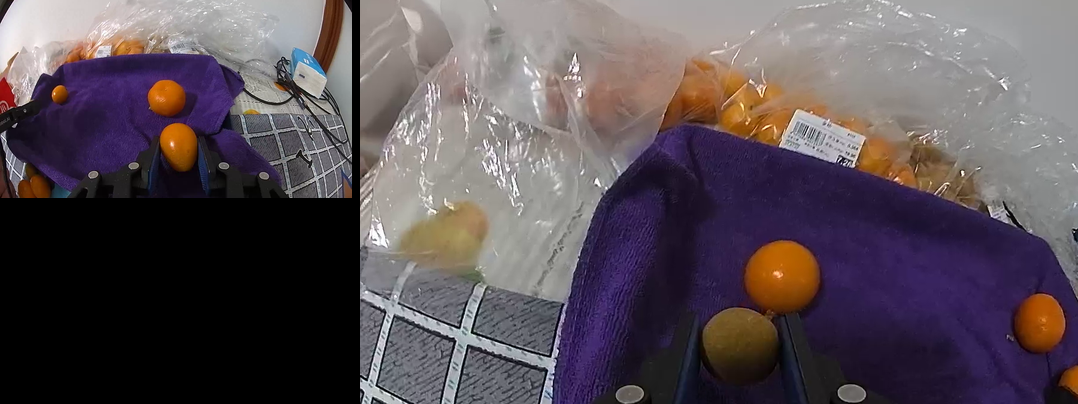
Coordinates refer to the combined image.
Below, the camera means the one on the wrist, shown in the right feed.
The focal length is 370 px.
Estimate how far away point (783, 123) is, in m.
0.264
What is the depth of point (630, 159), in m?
0.186
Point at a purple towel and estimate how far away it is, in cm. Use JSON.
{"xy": [895, 247], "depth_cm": 22.8}
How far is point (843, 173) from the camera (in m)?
0.220
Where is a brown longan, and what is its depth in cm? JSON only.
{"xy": [739, 344], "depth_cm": 10.3}
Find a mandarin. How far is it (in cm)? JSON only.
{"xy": [1040, 323], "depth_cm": 17.6}
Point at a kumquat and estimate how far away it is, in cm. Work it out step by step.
Location: (782, 276)
Endpoints: (743, 277), (821, 277)
Apparent size = 821 - 743 = 78 px
Physical size: about 3.5 cm
Distance from the camera = focal length * physical size / apparent size = 370 * 3.5 / 78 = 16.6 cm
